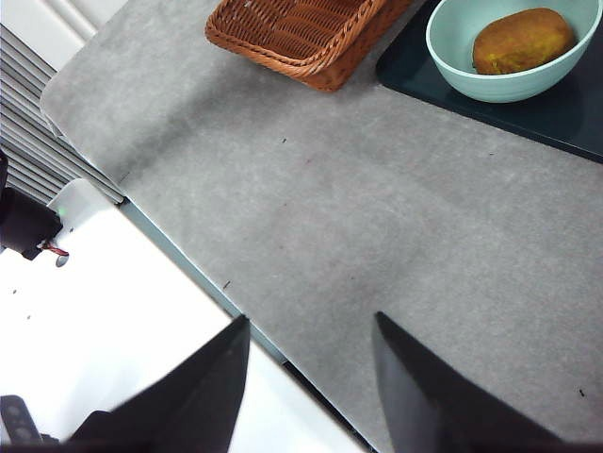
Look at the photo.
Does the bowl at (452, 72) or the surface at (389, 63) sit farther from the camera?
The surface at (389, 63) is the more distant one.
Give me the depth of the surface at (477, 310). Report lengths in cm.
About 29.3 centimetres from the camera.
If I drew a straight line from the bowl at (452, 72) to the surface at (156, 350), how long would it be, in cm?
That's roughly 33.8 centimetres.
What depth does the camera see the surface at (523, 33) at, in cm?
Approximately 32.1 centimetres.
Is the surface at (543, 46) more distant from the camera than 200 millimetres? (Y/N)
Y
